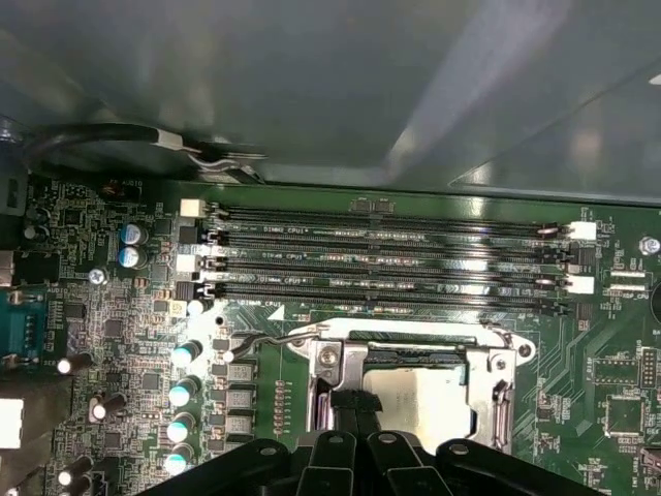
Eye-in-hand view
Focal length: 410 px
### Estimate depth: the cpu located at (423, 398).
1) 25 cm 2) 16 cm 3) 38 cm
2

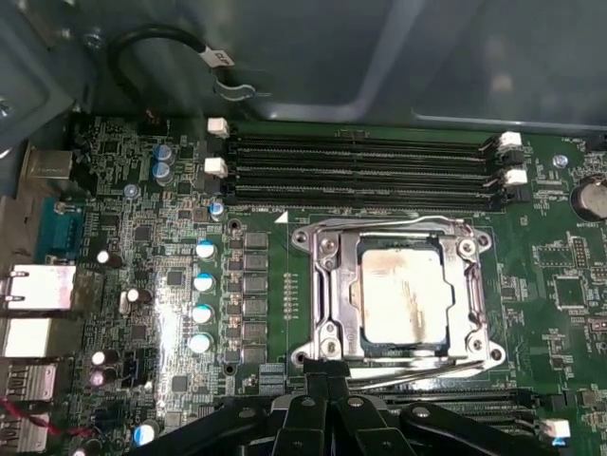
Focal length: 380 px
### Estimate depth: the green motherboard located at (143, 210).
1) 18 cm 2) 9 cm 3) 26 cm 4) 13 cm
1

